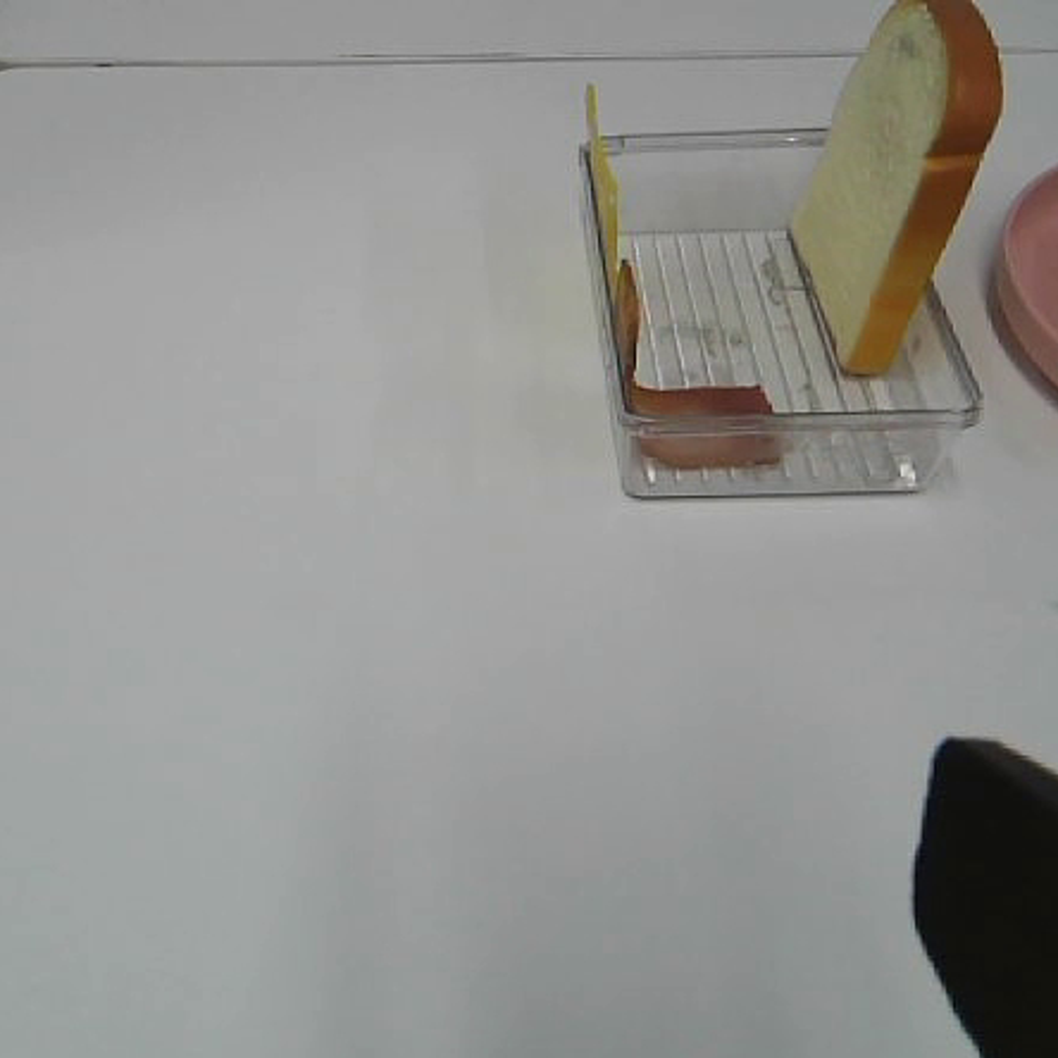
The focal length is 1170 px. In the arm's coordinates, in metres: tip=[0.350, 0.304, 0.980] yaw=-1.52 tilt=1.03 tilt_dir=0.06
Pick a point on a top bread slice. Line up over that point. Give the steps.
Top bread slice: pixel (918, 106)
Where the gripper would land: below the picture
Error right in the picture ≈ 0.179 m
Error up in the picture ≈ 0.351 m
Picture right, in the arm's axes = (cos(yaw), sin(yaw)) = (cos(-1.52), sin(-1.52)) = (0.051, -0.999)
Picture up, in the arm's axes = (-sin(yaw), cos(yaw)) = (0.999, 0.051)
Move = error right · picture right + error up · picture up = 0.179 · (0.051, -0.999) + 0.351 · (0.999, 0.051) = (0.360, -0.161) m
Goal = tip + move = (0.350, 0.304) + (0.360, -0.161) = (0.710, 0.143) m
Length of the move = √(0.360² + (-0.161)²) = 0.394 m
Lined up already (within 0.02 m)? 0.394 ≥ 0.02, so no
